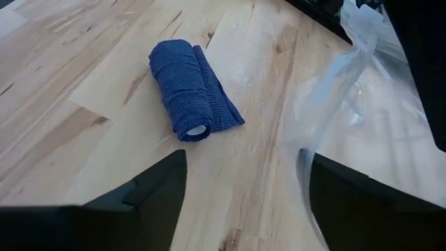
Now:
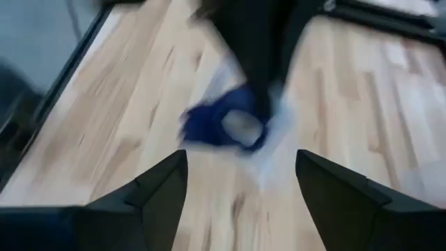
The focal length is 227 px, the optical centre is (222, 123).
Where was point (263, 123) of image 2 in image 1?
moved
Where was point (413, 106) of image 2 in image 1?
[421, 157]
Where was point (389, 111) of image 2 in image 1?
[400, 156]
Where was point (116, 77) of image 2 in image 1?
[94, 20]
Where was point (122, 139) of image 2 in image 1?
[79, 106]
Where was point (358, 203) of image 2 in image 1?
on the gripper
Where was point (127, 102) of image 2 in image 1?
[102, 58]
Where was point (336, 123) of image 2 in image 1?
[351, 156]
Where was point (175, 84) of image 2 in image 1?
hidden
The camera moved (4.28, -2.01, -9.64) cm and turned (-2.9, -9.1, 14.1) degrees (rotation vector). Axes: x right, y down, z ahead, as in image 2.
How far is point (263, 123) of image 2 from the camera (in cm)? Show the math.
Same point in image 1: it moved, so can't triangulate
Depth: about 15.1 cm
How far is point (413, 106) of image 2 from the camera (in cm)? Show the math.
Same point in image 1: (421, 157)
Lens distortion: small
With the camera's turn undone = (421, 157) rotated by (2.9, 9.1, -14.1) degrees = (497, 87)
Disparity in x = 497 - 413 = 84 px
Pixels from centre = 497 - 222 = 275 px
Depth = (focal length * move right - pixels from centre * move ahead) / disparity = (227 * 4.28 - 275 * (-9.64)) / 84 = (971.56 - (-2651)) / 84 = 3622.56 / 84 = 43.1 cm
